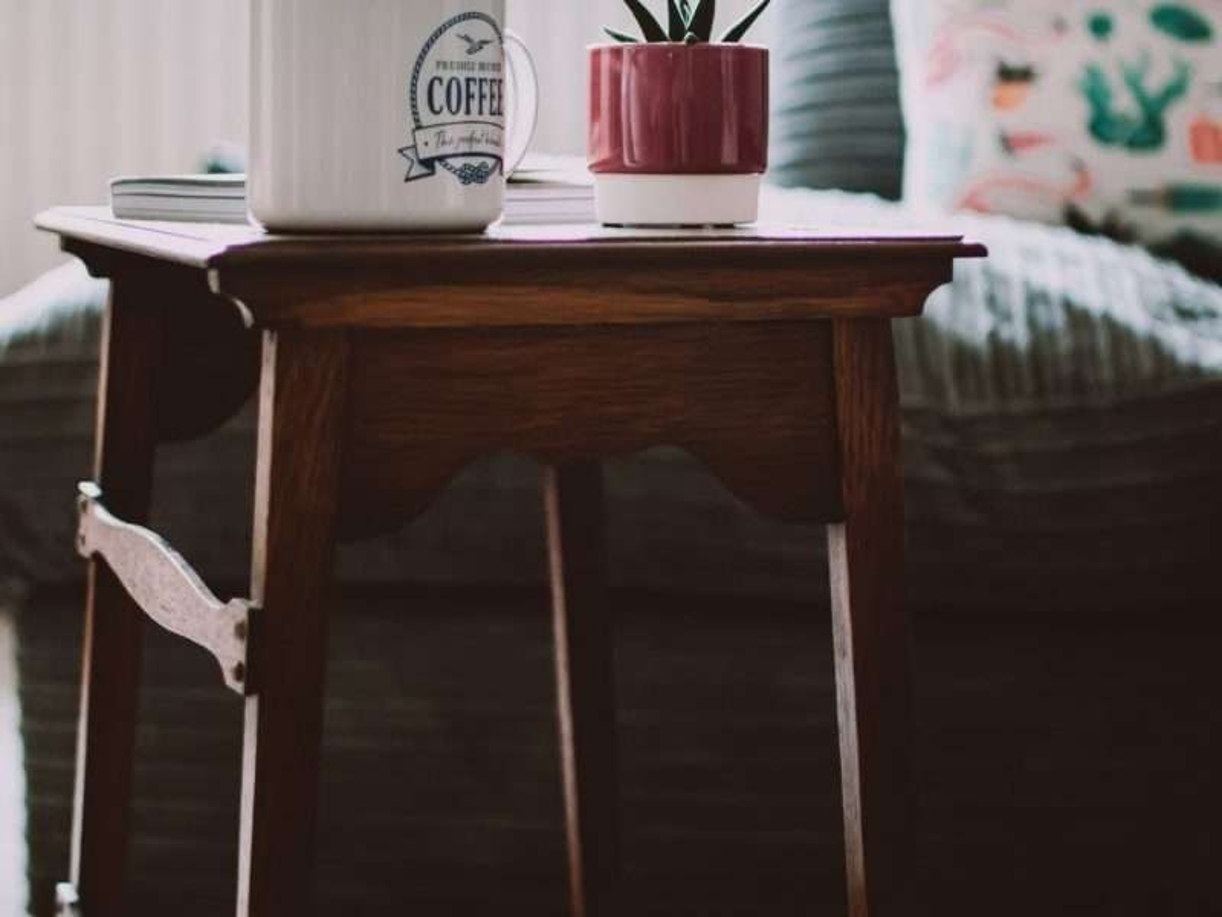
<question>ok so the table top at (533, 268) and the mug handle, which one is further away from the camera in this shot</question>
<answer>the mug handle</answer>
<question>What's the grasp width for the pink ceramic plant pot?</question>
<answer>~0.08 m</answer>
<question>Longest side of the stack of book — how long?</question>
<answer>~0.22 m</answer>
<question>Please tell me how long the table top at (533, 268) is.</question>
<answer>~0.38 m</answer>
